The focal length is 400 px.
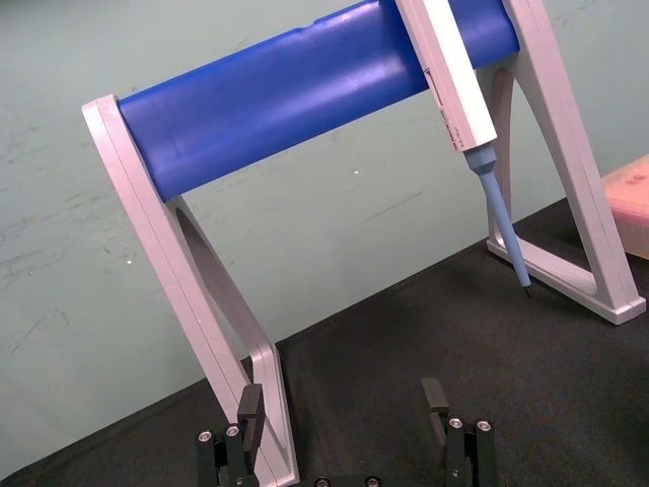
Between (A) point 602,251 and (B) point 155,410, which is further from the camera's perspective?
(B) point 155,410

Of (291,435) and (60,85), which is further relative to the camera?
(60,85)

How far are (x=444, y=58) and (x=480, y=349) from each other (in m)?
0.210

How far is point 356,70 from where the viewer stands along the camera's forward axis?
0.874ft

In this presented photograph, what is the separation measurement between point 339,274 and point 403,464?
486mm

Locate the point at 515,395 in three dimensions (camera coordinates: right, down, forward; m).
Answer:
(0.123, 0.099, 0.261)

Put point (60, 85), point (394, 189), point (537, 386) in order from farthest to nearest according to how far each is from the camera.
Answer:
point (394, 189) > point (60, 85) > point (537, 386)

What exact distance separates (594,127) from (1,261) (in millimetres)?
1061

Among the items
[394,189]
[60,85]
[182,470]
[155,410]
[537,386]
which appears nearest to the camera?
[537,386]

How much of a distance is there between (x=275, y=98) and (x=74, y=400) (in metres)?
0.707

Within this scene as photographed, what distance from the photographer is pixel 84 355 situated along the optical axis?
2.235 feet

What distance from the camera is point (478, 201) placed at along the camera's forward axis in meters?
0.737

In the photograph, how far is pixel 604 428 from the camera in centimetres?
21.9

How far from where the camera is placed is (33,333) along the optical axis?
652 millimetres

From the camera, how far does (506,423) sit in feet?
0.806

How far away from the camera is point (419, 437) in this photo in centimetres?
26.0

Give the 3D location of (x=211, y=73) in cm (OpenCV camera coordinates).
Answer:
(-7.6, -11.0, 26.0)

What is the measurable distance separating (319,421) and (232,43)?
0.536m

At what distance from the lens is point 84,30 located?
55.3 cm

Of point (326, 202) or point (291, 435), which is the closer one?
point (291, 435)

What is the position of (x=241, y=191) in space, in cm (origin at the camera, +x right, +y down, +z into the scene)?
(-13.9, -8.5, 64.9)

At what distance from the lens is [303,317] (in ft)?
2.409

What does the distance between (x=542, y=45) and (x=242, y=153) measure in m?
0.209
